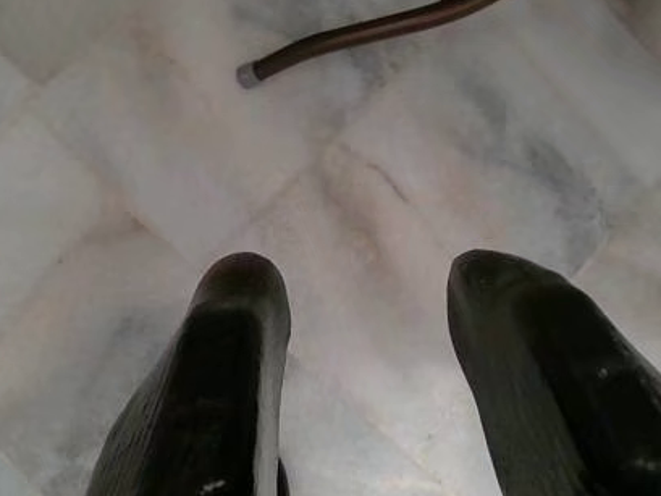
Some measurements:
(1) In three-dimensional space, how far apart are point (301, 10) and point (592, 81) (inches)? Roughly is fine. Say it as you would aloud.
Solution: Fourteen inches.
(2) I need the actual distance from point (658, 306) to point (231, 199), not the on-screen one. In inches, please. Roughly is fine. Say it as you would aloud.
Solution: Eighteen inches.
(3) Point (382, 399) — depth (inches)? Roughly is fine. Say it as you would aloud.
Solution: Twenty-six inches.
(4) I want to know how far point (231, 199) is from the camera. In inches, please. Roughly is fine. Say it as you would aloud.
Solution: Twenty-seven inches.
